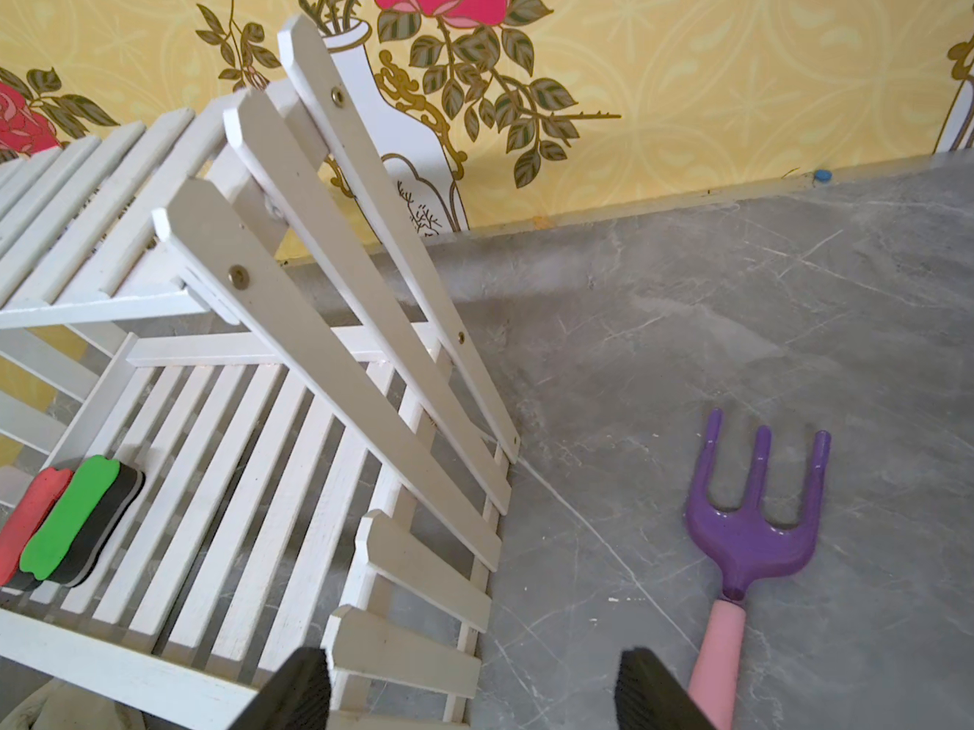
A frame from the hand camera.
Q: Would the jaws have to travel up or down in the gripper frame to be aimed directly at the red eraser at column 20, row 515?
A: Down.
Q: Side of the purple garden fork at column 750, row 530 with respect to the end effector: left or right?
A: Right.
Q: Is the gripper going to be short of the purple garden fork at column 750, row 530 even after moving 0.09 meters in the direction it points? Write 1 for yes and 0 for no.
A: 1
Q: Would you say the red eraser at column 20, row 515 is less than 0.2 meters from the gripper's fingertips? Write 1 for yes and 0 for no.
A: 0
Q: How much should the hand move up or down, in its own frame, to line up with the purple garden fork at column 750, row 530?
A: 0.121 meters down.
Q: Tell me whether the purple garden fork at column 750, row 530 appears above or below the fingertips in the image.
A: Above.
